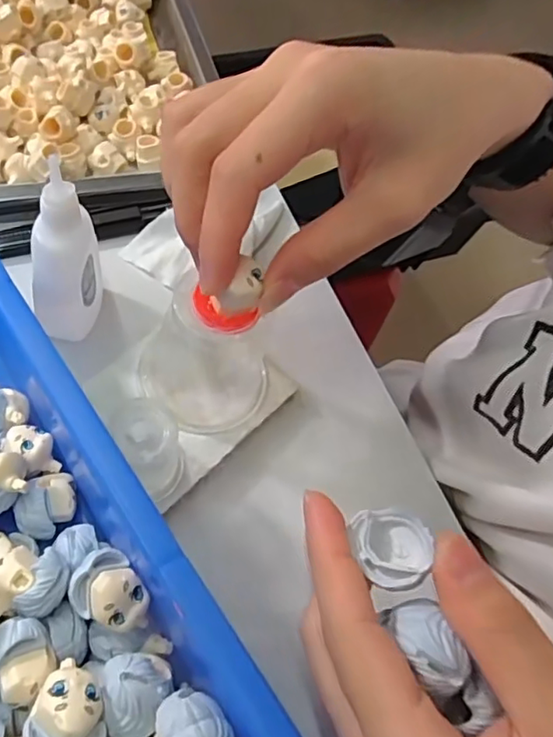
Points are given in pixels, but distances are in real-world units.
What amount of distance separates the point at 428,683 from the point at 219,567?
0.091 m

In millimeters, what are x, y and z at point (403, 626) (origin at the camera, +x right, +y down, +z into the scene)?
(31, 74, 178)

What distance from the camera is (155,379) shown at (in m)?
0.260

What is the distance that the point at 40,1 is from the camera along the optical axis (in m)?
0.355

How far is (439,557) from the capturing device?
0.183 meters

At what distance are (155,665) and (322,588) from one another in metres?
0.063

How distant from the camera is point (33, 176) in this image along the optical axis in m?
0.295

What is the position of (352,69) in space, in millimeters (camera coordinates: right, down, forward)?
(18, -89, 181)

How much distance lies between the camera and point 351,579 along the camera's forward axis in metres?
0.174

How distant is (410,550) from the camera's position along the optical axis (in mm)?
192

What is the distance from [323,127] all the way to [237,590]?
0.572ft

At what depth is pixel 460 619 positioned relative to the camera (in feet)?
0.570

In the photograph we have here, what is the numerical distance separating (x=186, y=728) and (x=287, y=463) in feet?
0.417

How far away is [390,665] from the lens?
6.46 inches

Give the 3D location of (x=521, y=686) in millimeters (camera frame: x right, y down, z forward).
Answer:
(55, 79, 165)

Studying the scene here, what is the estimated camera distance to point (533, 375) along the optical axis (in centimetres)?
24.2

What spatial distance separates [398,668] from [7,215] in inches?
10.87

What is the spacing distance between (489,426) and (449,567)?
11.0cm
